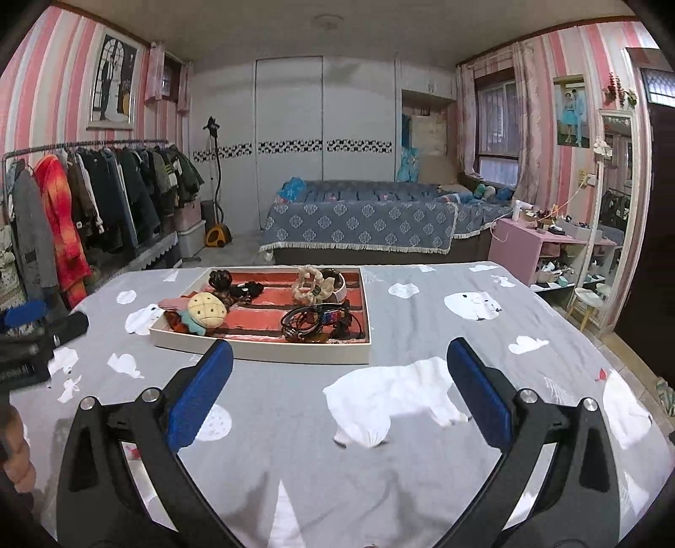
Which object lies further away from the lens, the cream plush clip at column 207, row 310 or the beige scrunchie at column 310, row 284? Reply in plain English.
Answer: Comparing the cream plush clip at column 207, row 310 with the beige scrunchie at column 310, row 284, the object at greater depth is the beige scrunchie.
So is the pink shelf at column 532, row 248 further from the camera than 3 metres, would you say?
Answer: nope
Which of the point at column 419, row 68 or the point at column 181, row 155 is the shorter distance from the camera? Reply in plain English.
Answer: Of the two, the point at column 419, row 68 and the point at column 181, row 155, the one nearest the camera is the point at column 181, row 155.
what depth is the point at column 174, row 157 at
Reply in plain English.
Answer: From the lens, the point at column 174, row 157 is about 2.01 metres away.
